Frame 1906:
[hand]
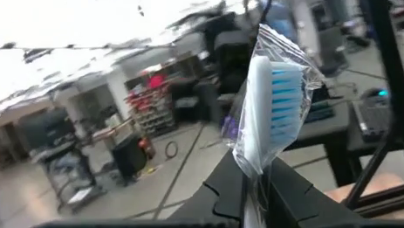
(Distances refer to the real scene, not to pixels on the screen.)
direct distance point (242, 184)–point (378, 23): 0.629 m
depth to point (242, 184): 0.077 m
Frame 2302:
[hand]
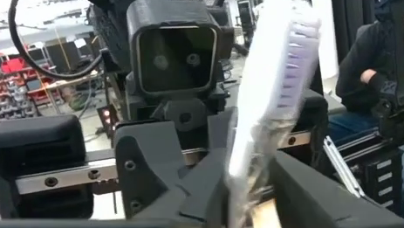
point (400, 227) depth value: 0.038 m
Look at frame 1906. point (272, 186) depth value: 0.076 m
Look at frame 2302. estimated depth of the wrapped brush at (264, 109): 0.074 m
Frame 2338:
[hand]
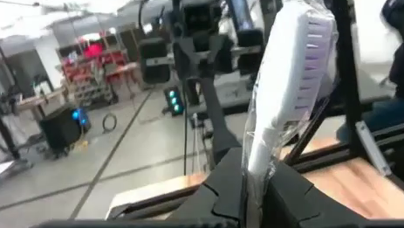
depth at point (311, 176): 0.772 m
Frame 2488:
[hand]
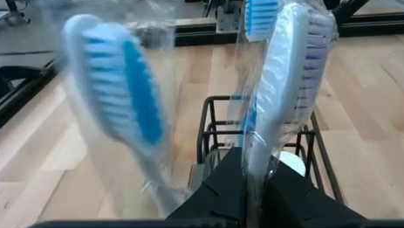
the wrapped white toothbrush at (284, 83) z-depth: 0.072 m
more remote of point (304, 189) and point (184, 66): Point (184, 66)
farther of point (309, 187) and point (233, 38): Point (233, 38)
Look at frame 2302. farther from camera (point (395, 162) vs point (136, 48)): Point (395, 162)
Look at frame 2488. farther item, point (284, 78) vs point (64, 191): Point (64, 191)
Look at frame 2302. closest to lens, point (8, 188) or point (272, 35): Point (272, 35)
